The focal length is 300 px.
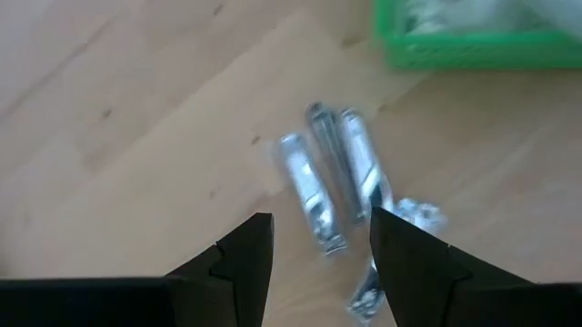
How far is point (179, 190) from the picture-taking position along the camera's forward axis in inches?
8.37

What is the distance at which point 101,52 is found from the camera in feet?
0.773

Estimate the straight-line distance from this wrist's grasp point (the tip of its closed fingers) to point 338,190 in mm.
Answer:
86

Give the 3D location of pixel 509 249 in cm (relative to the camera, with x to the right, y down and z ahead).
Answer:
(13.4, 5.1, 18.0)

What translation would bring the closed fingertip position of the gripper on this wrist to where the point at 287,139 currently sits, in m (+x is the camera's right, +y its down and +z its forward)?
(-0.014, -0.037, 0.088)

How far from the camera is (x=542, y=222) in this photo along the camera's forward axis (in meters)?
0.178

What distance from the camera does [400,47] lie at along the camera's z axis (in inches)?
6.31

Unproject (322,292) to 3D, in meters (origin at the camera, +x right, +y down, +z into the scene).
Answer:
(0.019, 0.083, 0.193)

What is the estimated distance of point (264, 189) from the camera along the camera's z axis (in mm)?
202

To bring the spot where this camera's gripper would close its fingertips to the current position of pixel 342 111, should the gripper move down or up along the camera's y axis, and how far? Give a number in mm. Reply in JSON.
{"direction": "up", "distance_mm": 56}

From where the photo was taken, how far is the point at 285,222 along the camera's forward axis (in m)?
0.199

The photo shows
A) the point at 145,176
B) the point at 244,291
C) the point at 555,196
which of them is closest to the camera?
the point at 244,291

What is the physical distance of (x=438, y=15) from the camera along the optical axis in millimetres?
162

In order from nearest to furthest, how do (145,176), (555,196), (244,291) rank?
1. (244,291)
2. (555,196)
3. (145,176)

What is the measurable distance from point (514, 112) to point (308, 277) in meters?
0.167

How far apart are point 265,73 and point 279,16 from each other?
0.043 m

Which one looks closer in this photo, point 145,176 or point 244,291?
point 244,291

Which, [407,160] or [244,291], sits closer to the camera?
[244,291]

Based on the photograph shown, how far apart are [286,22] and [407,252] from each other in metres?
0.186

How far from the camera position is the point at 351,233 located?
7.55 inches

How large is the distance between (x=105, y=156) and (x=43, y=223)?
3.04 inches

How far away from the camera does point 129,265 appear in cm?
21.5

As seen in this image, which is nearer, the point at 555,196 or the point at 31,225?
the point at 555,196

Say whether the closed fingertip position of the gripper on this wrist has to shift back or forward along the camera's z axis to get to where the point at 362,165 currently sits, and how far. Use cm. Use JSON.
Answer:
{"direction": "forward", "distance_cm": 7.5}

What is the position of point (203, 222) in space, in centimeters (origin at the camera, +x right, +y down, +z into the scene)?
(-6.4, 3.9, 20.8)

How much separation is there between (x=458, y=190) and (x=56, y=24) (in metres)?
0.337

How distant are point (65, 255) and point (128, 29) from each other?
0.607ft
